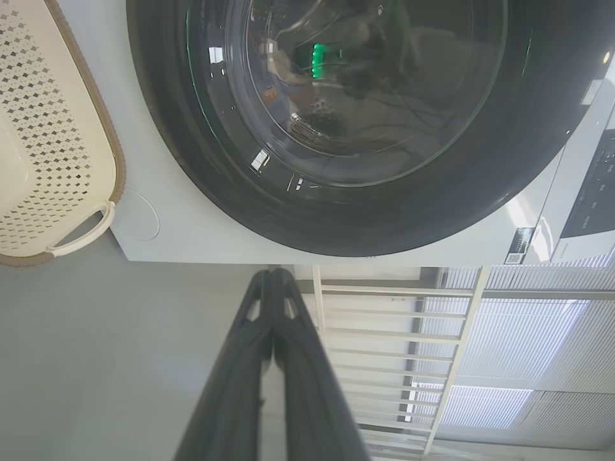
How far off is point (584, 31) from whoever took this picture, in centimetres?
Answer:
Roughly 26.4 centimetres.
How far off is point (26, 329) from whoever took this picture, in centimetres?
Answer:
Roughly 38.9 centimetres.
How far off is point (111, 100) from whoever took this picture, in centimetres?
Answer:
Roughly 37.9 centimetres.
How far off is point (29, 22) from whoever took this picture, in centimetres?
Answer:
Roughly 29.9 centimetres.
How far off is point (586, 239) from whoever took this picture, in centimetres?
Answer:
Roughly 44.3 centimetres.
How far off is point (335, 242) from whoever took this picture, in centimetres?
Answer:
Roughly 39.9 centimetres.
